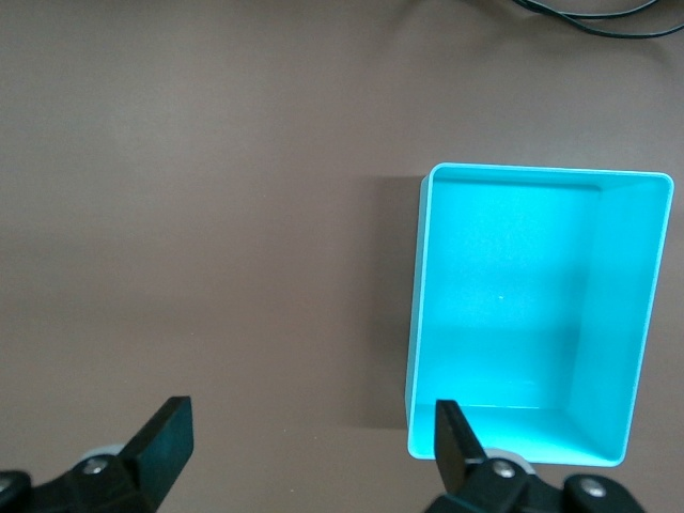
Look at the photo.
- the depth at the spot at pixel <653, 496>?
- 571 mm
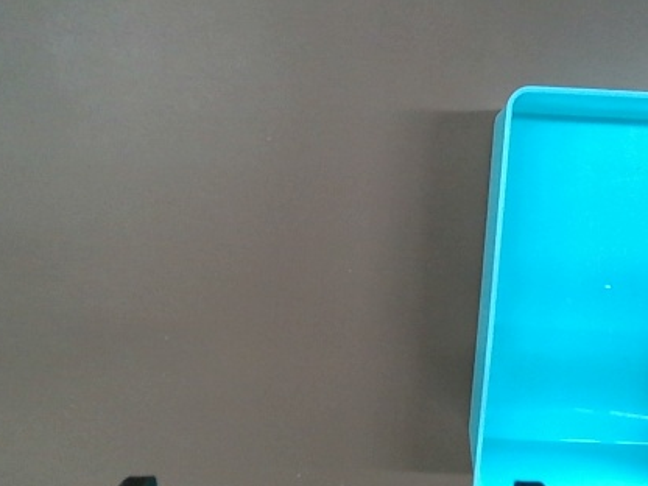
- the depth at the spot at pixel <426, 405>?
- 548 mm
